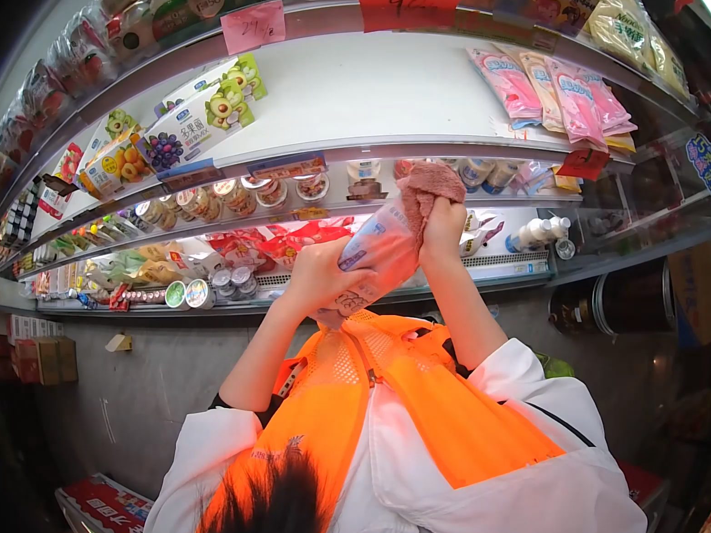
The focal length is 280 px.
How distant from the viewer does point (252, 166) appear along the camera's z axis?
0.502 metres

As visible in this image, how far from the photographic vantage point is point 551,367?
0.963m

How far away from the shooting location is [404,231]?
1.080 ft

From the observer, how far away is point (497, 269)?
1.014 meters

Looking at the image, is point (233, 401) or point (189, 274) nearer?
point (233, 401)

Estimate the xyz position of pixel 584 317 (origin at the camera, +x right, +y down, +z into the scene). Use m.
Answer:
(1.108, 0.255, 1.017)

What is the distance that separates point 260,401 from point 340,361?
124mm

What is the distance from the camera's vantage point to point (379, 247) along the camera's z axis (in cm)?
33.9

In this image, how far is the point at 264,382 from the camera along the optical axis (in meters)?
0.328

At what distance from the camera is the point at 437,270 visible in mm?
333

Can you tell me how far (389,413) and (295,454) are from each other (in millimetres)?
100

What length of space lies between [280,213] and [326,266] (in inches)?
19.66

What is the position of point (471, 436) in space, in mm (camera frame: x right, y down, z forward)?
(97, 150, 196)

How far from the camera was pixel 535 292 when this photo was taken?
4.309ft

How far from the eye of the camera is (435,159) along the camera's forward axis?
622mm

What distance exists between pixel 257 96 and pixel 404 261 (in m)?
0.501

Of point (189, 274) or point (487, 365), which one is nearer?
point (487, 365)

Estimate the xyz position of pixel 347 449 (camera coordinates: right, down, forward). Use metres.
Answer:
(-0.010, 0.156, 0.203)

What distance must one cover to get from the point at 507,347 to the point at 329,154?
480mm

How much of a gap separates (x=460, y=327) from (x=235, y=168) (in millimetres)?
504
